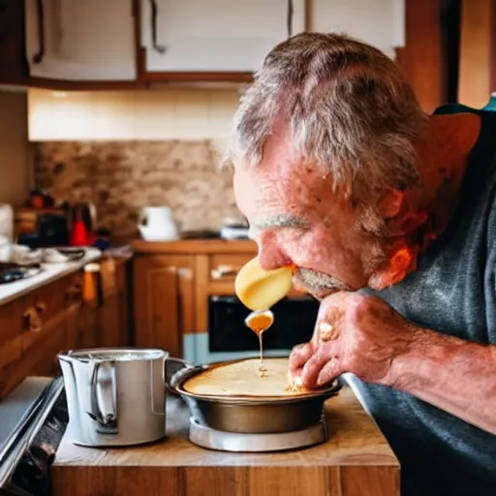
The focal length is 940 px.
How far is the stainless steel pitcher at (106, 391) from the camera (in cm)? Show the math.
Opposite edges: (66, 396), (166, 396)
Physical size ≈ 11.6 cm
Size in the image = 166 - 66 = 100 px
Distance = focal length * physical size / size in the image = 940 * 11.6 / 100 = 109.0 cm
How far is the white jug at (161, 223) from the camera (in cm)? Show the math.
Opposite edges: (137, 227), (178, 227)
Physical size ≈ 17.3 cm
Size in the image = 178 - 137 = 41 px
Distance = focal length * physical size / size in the image = 940 * 17.3 / 41 = 396.6 cm
